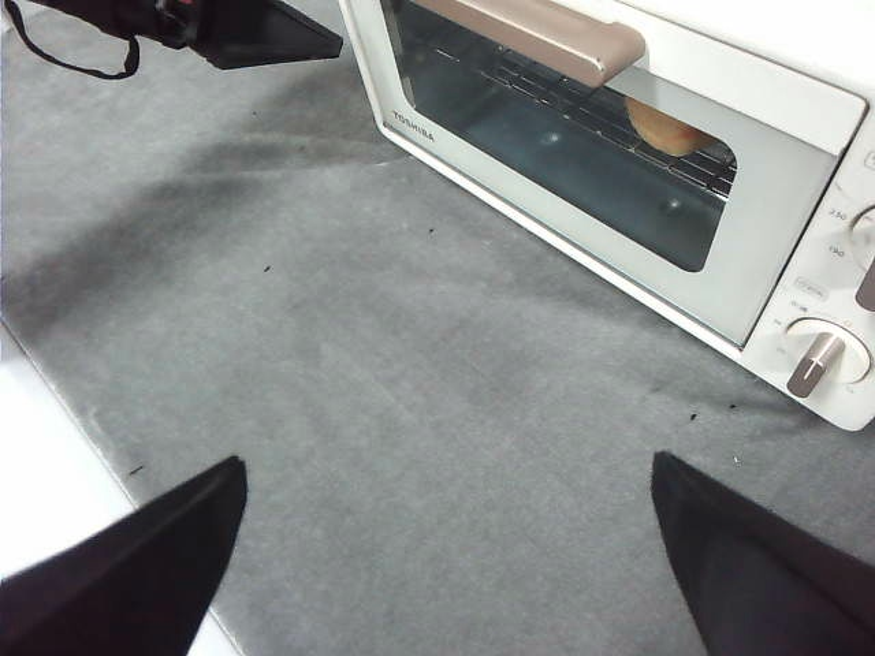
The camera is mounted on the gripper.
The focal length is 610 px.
To bring the fingertips to the oven seen at (807, 97), the gripper must move 4.7 inches to the right, 2.7 inches up and 4.5 inches forward.
